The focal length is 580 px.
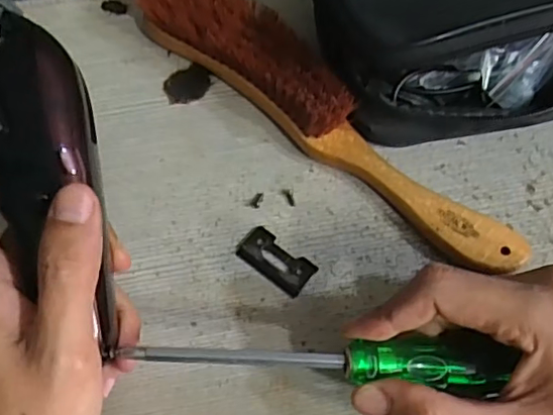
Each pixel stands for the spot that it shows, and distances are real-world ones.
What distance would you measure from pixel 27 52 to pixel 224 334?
157 mm

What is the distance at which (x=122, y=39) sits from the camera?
0.380 meters

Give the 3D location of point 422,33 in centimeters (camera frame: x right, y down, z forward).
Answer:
(6.9, -8.2, 28.3)

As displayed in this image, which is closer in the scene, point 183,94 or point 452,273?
point 452,273

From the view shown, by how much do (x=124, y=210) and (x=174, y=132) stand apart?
2.24 inches

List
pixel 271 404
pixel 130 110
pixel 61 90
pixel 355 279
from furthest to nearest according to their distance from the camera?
pixel 130 110 → pixel 355 279 → pixel 271 404 → pixel 61 90

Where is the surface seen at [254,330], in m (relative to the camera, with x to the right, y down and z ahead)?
(-0.011, 0.063, 0.295)

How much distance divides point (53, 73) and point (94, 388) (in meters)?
0.129

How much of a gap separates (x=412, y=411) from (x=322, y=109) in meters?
0.158

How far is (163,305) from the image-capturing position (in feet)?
0.987

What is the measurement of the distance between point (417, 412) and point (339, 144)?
154 mm

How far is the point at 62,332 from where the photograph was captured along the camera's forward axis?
216 mm

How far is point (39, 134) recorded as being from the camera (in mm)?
242

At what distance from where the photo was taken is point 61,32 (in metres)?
0.383

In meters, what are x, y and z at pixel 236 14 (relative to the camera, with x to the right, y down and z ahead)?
(-0.023, -0.110, 0.341)

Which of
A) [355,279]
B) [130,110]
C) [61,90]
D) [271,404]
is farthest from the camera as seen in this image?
[130,110]

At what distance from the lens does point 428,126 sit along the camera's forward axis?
32.3cm

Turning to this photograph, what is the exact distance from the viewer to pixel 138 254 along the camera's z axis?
314mm

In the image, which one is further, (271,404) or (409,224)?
(409,224)

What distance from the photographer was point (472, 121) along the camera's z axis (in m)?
0.318

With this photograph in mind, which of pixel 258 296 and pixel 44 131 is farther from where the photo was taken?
pixel 258 296

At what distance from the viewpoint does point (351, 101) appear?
1.019 feet

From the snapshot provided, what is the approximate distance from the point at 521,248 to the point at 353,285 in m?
0.087
